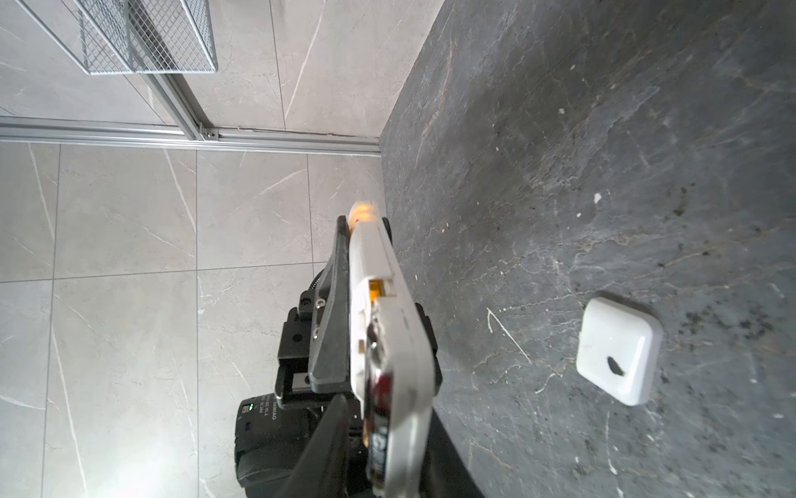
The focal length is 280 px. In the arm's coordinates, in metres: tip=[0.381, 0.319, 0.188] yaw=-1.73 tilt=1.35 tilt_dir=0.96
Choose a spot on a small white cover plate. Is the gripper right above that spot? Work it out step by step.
Small white cover plate: at (620, 333)
Going straight down, the gripper lands at: (716, 355)
Gap right in the image ≈ -0.036 m
Gap up in the image ≈ 0.001 m
Image right, in the arm's axes = (cos(yaw), sin(yaw)) = (cos(-1.73), sin(-1.73)) = (-0.159, -0.987)
Image up, in the arm's axes = (-sin(yaw), cos(yaw)) = (0.987, -0.159)
Move = gap right × image right + gap up × image up = -0.036 × (-0.159, -0.987) + 0.001 × (0.987, -0.159) = (0.007, 0.035) m
Goal = tip + move = (0.381, 0.319) + (0.007, 0.035) = (0.388, 0.354) m
Distance to move = √(0.007² + 0.035²) = 0.036 m
Lined up (within 0.02 m)? 0.036 ≥ 0.02, so no
